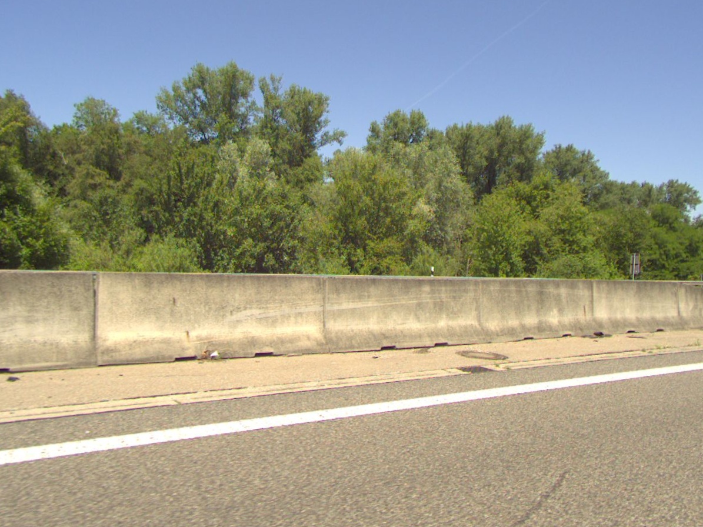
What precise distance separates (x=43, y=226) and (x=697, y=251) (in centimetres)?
7026

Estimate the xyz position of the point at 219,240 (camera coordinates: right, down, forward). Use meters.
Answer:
(-8.05, -1.32, 34.52)

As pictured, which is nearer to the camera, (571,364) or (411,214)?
(571,364)

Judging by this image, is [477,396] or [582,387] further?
[582,387]

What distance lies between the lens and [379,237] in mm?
42258

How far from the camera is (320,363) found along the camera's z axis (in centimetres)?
817

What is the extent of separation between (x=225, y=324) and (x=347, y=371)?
196 cm

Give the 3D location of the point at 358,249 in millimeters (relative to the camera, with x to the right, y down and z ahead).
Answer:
(370, -877, 37857)

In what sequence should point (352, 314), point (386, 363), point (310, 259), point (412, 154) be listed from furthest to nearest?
point (412, 154)
point (310, 259)
point (352, 314)
point (386, 363)

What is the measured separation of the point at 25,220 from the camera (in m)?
23.6

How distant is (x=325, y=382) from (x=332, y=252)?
31.5 m

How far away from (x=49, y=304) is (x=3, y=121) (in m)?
21.9

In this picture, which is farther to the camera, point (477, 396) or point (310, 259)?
point (310, 259)

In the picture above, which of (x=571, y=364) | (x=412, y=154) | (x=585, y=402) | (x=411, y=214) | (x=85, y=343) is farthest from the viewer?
(x=412, y=154)

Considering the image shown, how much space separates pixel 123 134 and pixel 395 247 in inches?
1866

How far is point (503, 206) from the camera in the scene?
43829 millimetres

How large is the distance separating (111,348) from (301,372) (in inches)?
96.9

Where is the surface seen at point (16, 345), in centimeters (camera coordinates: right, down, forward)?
(-404, 95, 665)

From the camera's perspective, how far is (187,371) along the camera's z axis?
6979mm

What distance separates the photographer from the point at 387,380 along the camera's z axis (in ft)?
23.6

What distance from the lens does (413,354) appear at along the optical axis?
9108mm

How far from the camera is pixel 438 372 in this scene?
7870 millimetres

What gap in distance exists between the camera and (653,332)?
13.3 metres
